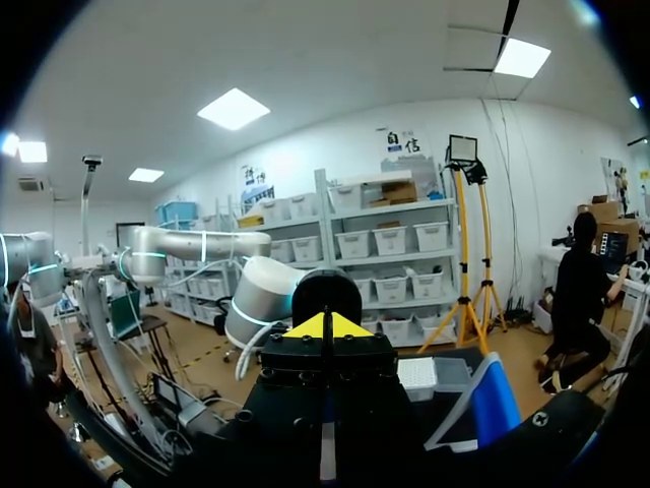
* **estimated 3D distance, pixel (465, 333) to pixel (185, 221):** 4.12 m
* **estimated 3D distance, pixel (368, 148) to pixel (256, 75):** 1.44 m
* **estimated 3D distance, pixel (252, 114) to pixel (296, 210):** 1.22 m
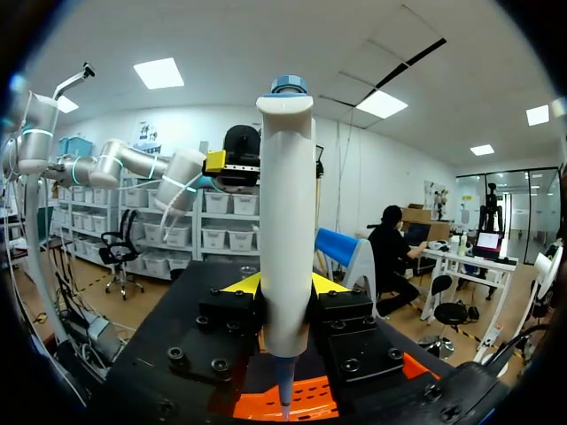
* **estimated 3D distance, pixel (404, 307) to pixel (429, 305):** 0.38 m
* **estimated 3D distance, pixel (228, 224) to pixel (325, 202):** 1.50 m
* **estimated 3D distance, pixel (382, 150) to pixel (326, 207):** 1.68 m
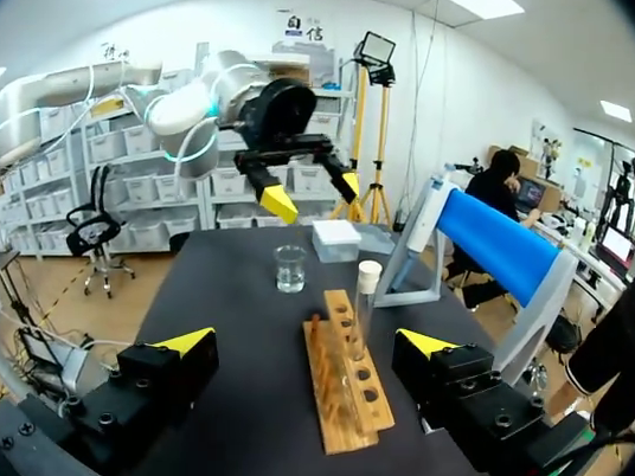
* **estimated 3D distance, pixel (454, 223) to pixel (188, 117):** 0.42 m
* **estimated 3D distance, pixel (296, 185) to pixel (124, 240):** 1.67 m
* **estimated 3D distance, pixel (241, 190) to pixel (399, 167):** 1.67 m
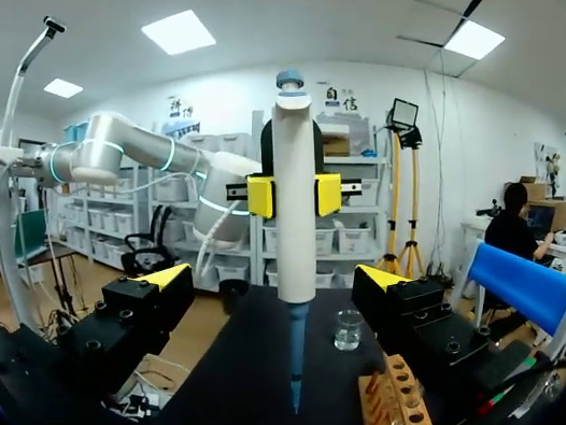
* **estimated 3D distance, pixel (350, 251) to pixel (111, 105):** 4.11 m
* **estimated 3D distance, pixel (457, 93) to pixel (241, 130):** 2.91 m
* **estimated 3D distance, pixel (145, 59) to pixel (188, 9):** 1.10 m
